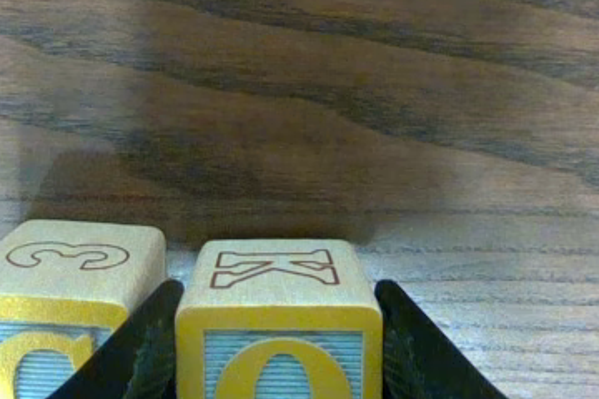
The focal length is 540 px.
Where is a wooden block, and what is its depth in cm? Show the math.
Position in the image: (278, 313)
Edge pixels: (177, 330), (381, 330)
Span in pixels = 381 - 177 = 204 px
Real span: about 2.9 cm
Depth = focal length * real span / span in pixels = 540 * 2.9 / 204 = 7.7 cm
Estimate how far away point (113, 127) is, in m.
0.10
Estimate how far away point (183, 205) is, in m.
0.11
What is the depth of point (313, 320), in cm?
7.6
